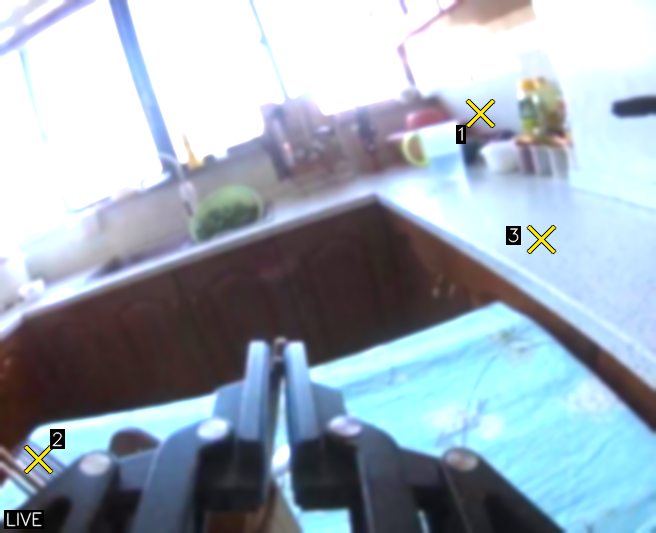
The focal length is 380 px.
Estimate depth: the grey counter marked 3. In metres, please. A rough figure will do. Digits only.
0.5
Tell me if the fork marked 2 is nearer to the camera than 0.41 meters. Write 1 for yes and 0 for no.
1
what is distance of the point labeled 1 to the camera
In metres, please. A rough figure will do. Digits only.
1.3
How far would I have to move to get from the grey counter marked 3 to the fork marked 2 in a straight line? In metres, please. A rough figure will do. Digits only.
0.7
